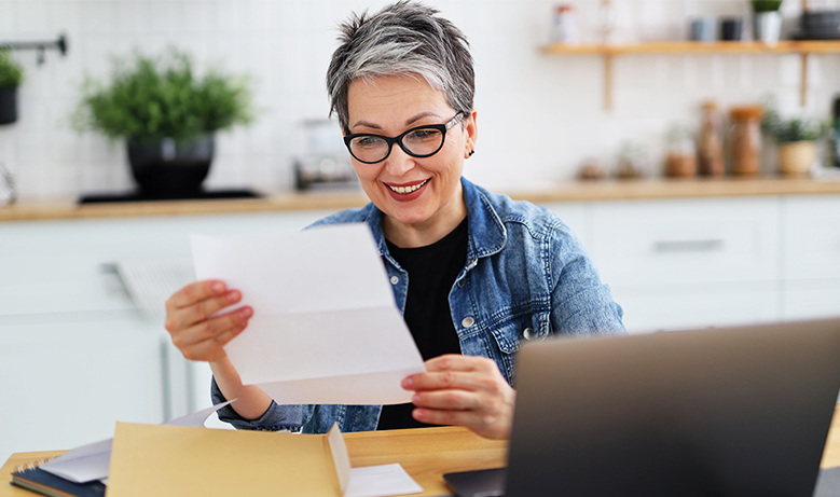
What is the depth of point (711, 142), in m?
3.016
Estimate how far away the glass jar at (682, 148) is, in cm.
299.4
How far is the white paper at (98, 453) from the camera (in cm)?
82.5
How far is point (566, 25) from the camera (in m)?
2.869
